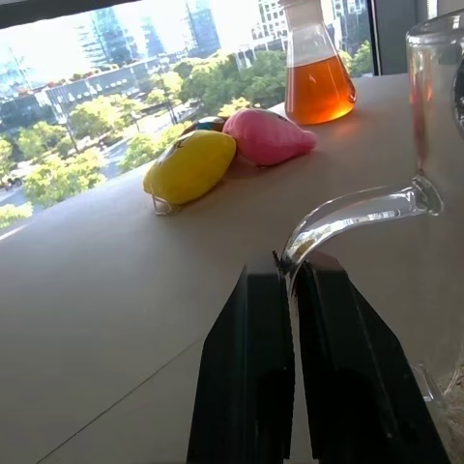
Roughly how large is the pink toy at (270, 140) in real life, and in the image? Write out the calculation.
True size ≈ 8.2 cm
Edge pixels: (229, 119), (297, 155)
Apparent size = √((297 - 229)² + (155 - 119)²) = 77 px
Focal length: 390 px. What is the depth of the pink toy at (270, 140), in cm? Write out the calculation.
Depth = focal length × true size / apparent size = 390 × 8.2 / 77 = 41.5 cm
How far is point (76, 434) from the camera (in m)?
0.160
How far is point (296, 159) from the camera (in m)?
0.398
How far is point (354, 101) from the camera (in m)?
0.496
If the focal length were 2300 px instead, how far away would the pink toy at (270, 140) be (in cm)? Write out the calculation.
Depth = focal length × true size / apparent size = 2300 × 8.2 / 77 = 244.9 cm
